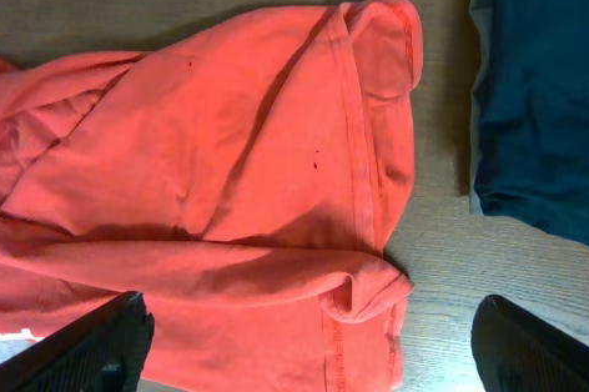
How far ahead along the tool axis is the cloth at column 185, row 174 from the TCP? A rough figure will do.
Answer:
9 in
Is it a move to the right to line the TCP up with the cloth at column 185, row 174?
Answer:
no
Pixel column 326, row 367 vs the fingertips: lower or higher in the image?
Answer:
lower
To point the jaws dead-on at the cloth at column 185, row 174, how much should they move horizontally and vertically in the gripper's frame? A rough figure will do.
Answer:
left 4 in, then down 3 in
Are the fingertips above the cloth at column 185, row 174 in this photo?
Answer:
no
